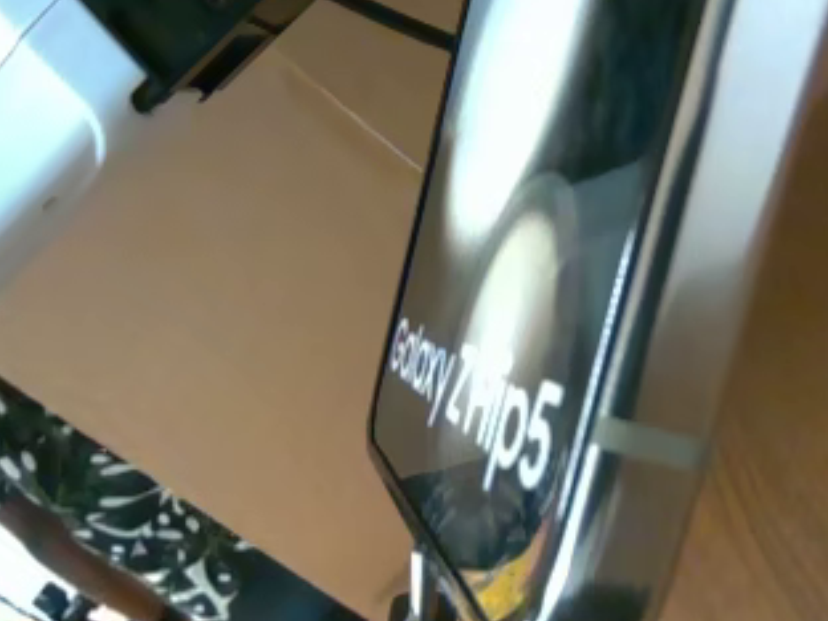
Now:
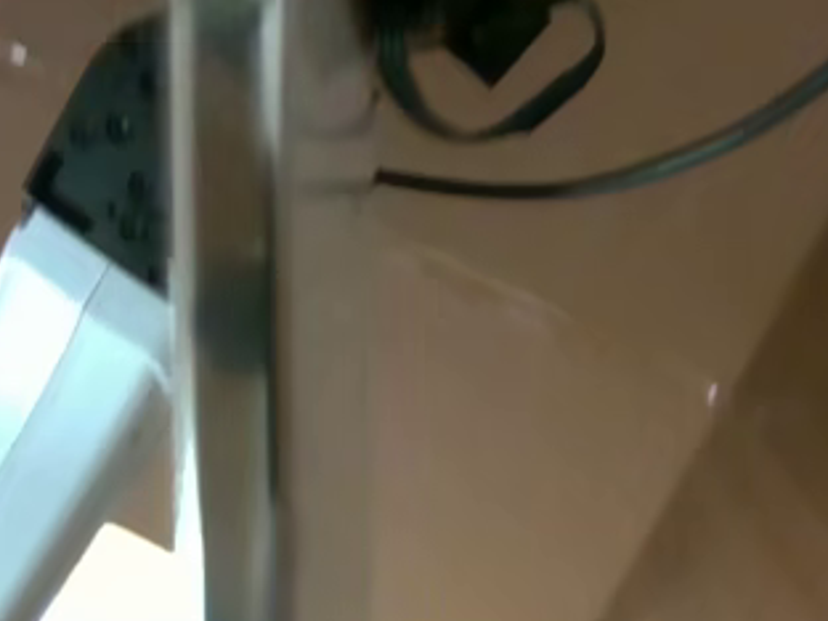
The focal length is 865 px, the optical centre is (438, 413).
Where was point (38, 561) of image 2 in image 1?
out of view
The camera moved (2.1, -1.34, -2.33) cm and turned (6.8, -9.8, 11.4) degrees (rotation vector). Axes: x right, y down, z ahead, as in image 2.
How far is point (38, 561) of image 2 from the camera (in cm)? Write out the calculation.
Match in image 1: out of view, so can't triangulate
Depth: about 25.6 cm
